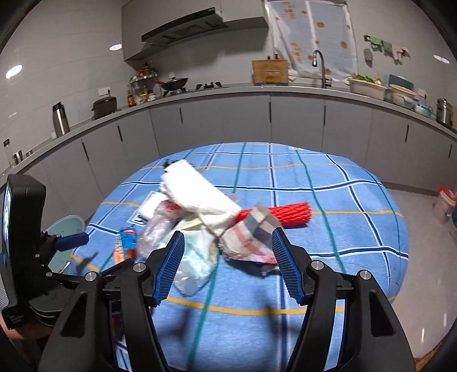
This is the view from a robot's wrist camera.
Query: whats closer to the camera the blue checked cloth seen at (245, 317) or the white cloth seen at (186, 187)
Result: the blue checked cloth
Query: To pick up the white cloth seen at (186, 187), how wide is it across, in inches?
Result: about 1.8 in
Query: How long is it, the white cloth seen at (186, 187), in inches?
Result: about 4.4 in
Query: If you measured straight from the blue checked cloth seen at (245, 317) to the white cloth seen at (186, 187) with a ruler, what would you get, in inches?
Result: about 6.4 in
